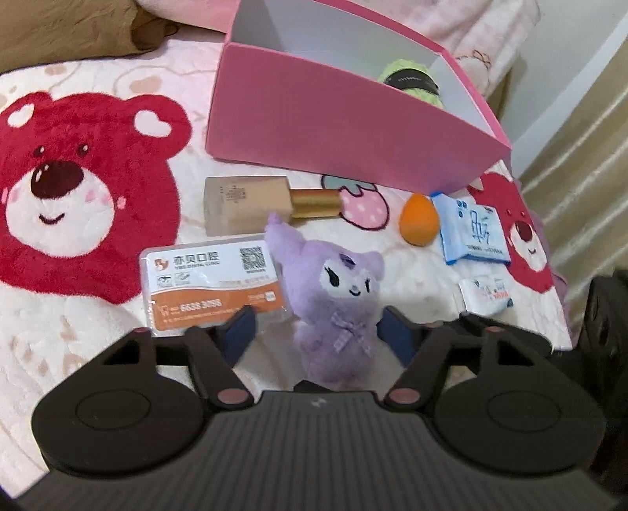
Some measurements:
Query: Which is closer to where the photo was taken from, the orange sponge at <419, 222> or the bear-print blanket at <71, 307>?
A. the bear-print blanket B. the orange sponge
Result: A
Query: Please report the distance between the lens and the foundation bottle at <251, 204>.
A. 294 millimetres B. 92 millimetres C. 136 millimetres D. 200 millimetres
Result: D
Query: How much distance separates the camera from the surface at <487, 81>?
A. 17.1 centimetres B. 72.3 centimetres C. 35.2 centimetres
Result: C
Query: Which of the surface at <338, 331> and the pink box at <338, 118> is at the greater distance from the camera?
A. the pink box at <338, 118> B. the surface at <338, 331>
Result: A
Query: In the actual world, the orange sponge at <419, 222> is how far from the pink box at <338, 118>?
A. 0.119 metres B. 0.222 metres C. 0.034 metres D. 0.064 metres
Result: A
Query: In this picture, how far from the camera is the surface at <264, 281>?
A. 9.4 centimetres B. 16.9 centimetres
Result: B
